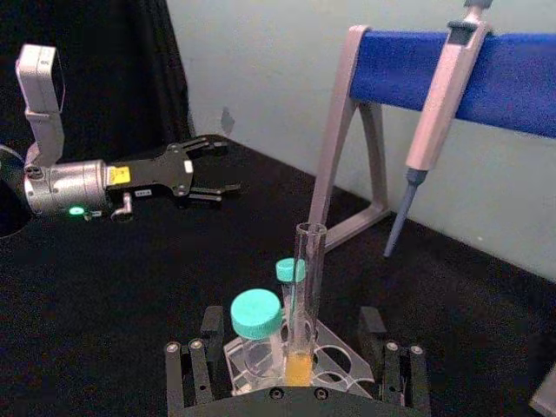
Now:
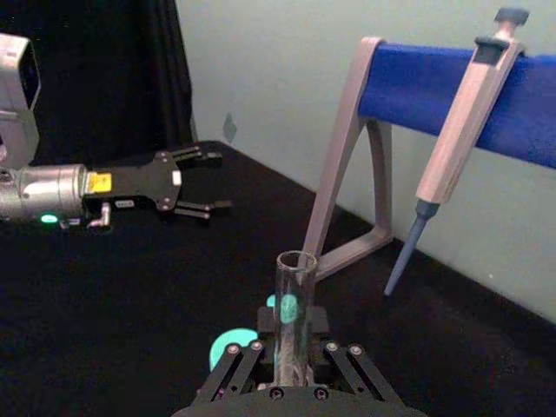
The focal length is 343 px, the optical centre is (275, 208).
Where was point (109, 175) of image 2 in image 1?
[126, 168]
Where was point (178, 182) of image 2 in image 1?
[190, 170]
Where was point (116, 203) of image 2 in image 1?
[136, 193]
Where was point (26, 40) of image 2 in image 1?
[53, 49]
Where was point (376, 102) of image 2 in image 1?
[366, 85]
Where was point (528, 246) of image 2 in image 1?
[512, 208]
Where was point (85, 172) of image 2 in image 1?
[105, 166]
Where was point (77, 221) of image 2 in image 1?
[99, 212]
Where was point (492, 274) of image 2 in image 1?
[481, 236]
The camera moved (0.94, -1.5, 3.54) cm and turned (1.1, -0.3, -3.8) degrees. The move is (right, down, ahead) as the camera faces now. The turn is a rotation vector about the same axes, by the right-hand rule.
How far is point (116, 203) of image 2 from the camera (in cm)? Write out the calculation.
Same point in image 1: (136, 193)
Lens distortion: small
Without the rotation = (136, 193) rotated by (-1.1, 0.3, 3.8) degrees = (139, 191)
Parallax in x = 139 − 116 = 23 px
Pixels from centre = 139 − 275 = -136 px
Depth = (focal length × move right − pixels from centre × move ahead) ÷ parallax = (343 × 0.94 − (-136) × 3.54) ÷ 23 = (322.42 − (-481.44)) ÷ 23 = 803.86 ÷ 23 = 35.0 cm
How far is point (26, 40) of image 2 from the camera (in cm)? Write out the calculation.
Same point in image 1: (53, 49)
Lens distortion: small
Without the rotation = (53, 49) rotated by (-1.1, 0.3, 3.8) degrees = (68, 43)
Parallax in x = 68 − 26 = 42 px
Pixels from centre = 68 − 275 = -207 px
Depth = (focal length × move right − pixels from centre × move ahead) ÷ parallax = (343 × 0.94 − (-207) × 3.54) ÷ 42 = (322.42 − (-732.78)) ÷ 42 = 1055.2 ÷ 42 = 25.1 cm
